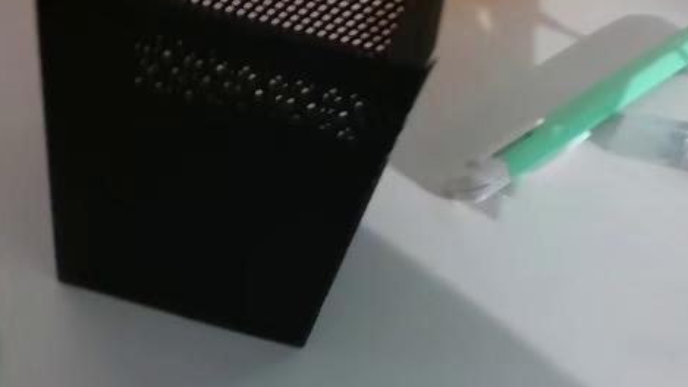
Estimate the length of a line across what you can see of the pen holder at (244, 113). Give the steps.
Actual size ≈ 7.5 cm
Opposite edges: (46, 120), (405, 120)
Apparent size = 405 - 46 = 359 px
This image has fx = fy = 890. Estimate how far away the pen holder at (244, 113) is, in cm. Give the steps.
Depth = focal length · actual size / apparent size = 890 · 7.5 / 359 = 18.6 cm
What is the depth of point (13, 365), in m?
0.23
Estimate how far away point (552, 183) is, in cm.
28.2
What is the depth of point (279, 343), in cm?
24.4
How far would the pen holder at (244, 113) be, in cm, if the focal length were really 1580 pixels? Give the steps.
Depth = focal length · actual size / apparent size = 1580 · 7.5 / 359 = 33.0 cm
